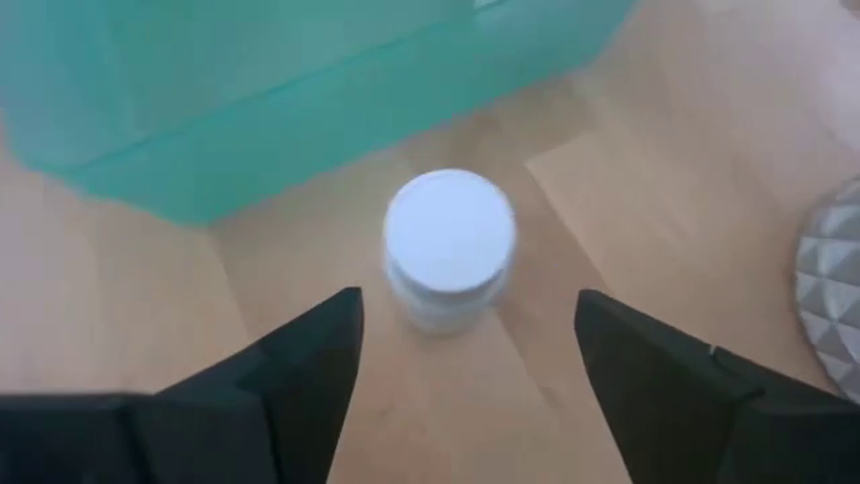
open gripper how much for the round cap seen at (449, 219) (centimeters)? 3.4 cm.
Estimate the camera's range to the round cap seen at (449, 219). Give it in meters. 0.116 m.
